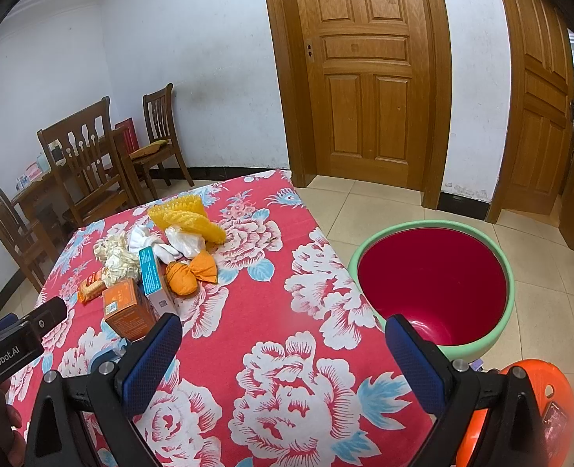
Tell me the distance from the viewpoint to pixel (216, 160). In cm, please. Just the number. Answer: 186
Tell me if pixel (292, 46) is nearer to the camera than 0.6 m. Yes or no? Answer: no
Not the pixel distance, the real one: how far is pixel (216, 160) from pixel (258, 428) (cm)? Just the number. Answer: 195
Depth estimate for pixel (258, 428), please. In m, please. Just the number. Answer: 0.14
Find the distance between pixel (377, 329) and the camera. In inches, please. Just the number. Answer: 8
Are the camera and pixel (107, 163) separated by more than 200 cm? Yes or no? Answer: no
